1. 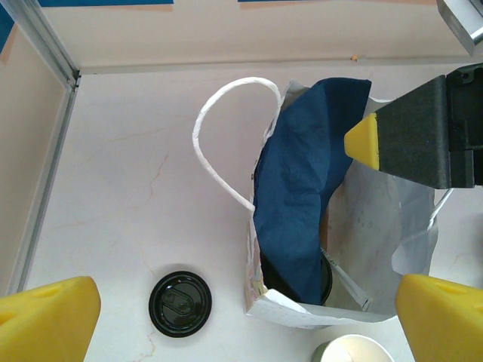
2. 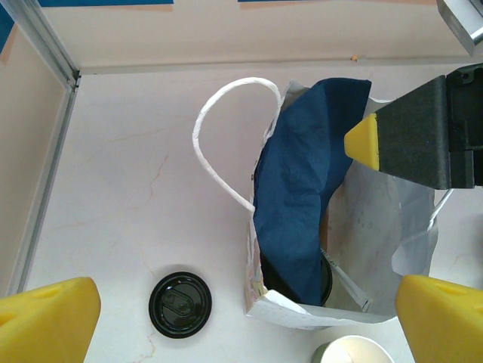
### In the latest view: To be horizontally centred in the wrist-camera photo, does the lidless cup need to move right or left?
left

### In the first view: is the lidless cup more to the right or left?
right

